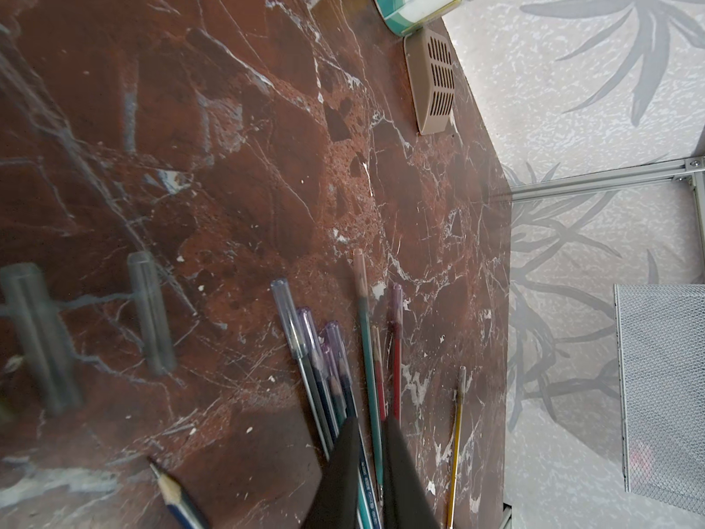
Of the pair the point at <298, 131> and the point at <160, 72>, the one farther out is the point at <298, 131>.
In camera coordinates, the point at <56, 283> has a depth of 10.8 cm.
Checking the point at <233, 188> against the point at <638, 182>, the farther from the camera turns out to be the point at <638, 182>.
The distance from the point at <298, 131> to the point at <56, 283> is 13.9 cm.
